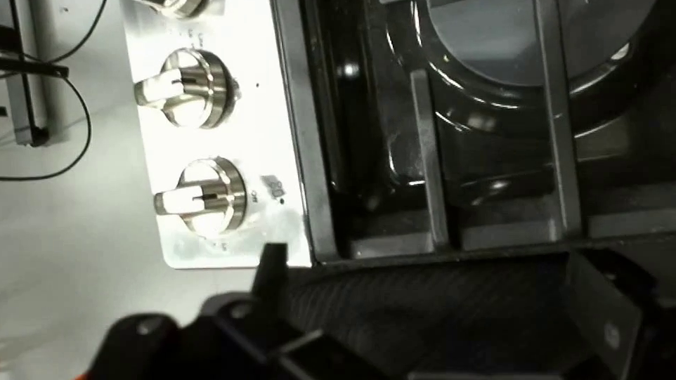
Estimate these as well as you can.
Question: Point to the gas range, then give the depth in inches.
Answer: <268, 134>, 12.2 inches

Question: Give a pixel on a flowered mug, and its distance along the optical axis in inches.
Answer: Not in view.

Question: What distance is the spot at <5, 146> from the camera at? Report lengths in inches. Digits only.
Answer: 65.0

